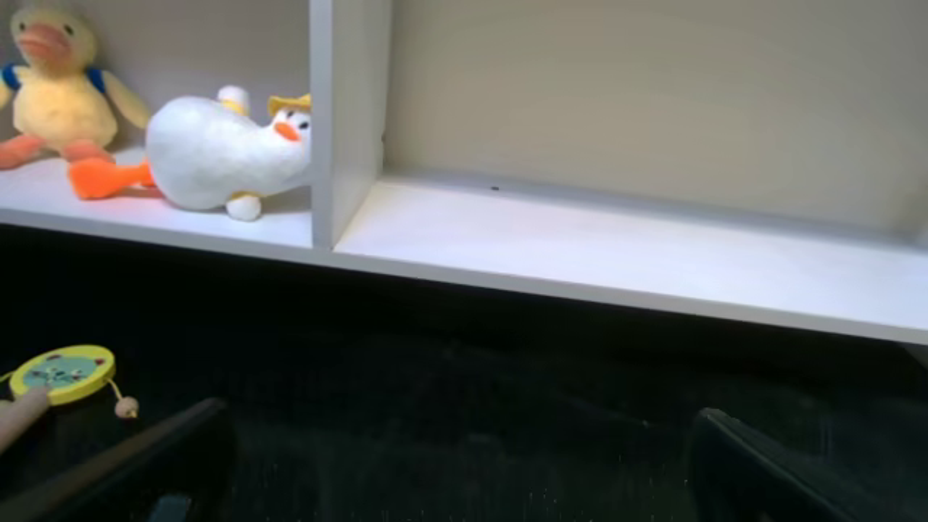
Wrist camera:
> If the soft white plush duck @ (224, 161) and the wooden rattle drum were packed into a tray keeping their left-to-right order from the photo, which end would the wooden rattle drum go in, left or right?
left
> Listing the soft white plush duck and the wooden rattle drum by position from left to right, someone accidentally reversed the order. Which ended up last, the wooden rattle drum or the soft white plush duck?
the wooden rattle drum
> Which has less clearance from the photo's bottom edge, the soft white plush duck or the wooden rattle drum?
the wooden rattle drum
